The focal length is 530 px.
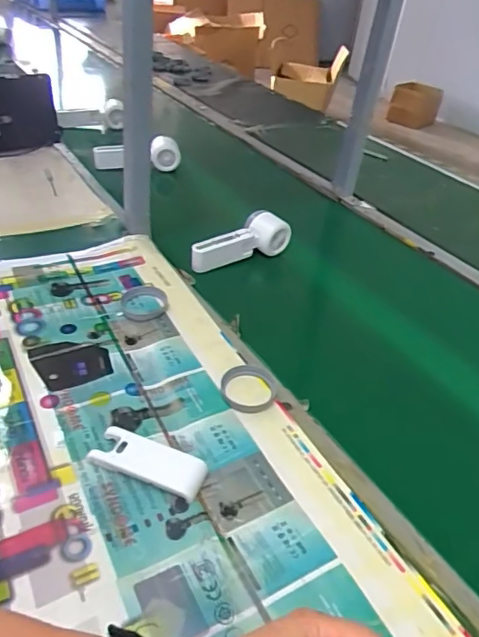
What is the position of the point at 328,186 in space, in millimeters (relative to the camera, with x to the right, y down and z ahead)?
(176, -261, 1035)

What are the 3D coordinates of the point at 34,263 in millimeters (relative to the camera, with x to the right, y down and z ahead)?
(-280, -76, 717)

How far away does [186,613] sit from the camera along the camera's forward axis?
1.278ft

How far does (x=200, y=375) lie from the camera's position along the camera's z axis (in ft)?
1.904

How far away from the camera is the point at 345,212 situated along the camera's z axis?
99.9 cm

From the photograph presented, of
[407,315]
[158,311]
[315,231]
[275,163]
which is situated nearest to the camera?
[158,311]

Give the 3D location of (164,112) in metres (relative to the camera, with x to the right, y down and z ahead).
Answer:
(-0.205, -0.569, 1.424)

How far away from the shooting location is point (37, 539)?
1.360 ft

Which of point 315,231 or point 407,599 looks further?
point 315,231

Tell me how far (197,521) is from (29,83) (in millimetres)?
899

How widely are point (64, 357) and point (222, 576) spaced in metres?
0.292

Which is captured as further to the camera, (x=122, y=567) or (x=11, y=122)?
(x=11, y=122)

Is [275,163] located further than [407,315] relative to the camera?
Yes

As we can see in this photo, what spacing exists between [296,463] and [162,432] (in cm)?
13.0

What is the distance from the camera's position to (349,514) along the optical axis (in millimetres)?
464

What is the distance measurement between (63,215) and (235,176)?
39.3cm

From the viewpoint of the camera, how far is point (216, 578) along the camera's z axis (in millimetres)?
410

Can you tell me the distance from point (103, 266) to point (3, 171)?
1.317ft

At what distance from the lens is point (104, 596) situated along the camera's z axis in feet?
1.277

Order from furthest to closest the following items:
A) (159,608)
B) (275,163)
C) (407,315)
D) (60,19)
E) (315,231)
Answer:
(60,19)
(275,163)
(315,231)
(407,315)
(159,608)

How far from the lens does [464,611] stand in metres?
0.412

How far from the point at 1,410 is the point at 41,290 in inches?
7.98

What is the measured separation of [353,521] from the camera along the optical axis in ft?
1.503
